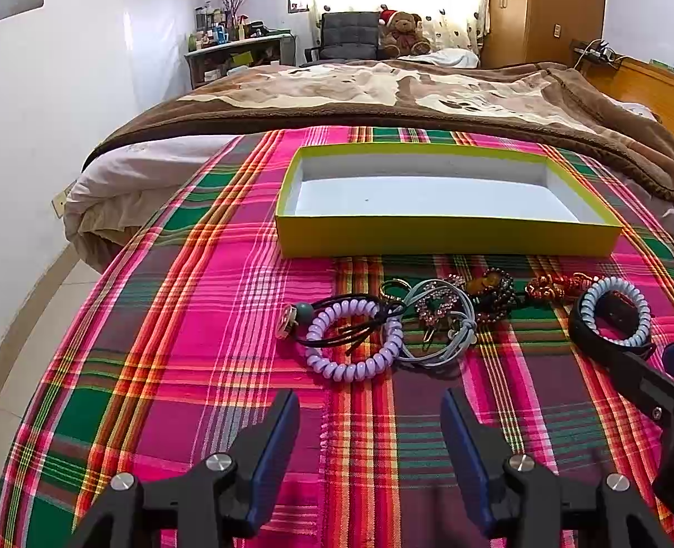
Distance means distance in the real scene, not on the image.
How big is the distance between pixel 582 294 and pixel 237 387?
0.701 feet

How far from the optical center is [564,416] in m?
0.134

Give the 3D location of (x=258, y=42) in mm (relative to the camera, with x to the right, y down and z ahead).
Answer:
(-603, -1684, 2022)

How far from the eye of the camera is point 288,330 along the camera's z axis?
176mm

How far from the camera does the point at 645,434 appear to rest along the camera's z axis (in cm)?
11.3

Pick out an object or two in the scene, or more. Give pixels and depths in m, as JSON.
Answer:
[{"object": "yellow box", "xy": [446, 244], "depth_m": 0.228}]

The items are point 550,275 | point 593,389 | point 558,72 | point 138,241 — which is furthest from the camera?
point 558,72

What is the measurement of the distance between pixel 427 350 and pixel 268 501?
125 millimetres

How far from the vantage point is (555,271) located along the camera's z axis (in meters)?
0.220

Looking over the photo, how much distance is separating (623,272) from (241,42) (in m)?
2.587

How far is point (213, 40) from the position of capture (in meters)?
1.976

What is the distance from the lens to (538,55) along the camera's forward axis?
57.12 inches

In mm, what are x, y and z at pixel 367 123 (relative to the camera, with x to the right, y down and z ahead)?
(50, -277, 584)

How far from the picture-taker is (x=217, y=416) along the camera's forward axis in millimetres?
151

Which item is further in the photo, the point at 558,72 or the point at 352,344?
the point at 558,72

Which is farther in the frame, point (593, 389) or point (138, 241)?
point (138, 241)

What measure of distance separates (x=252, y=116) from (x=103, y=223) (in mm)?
397

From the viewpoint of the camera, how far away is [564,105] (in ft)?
3.621
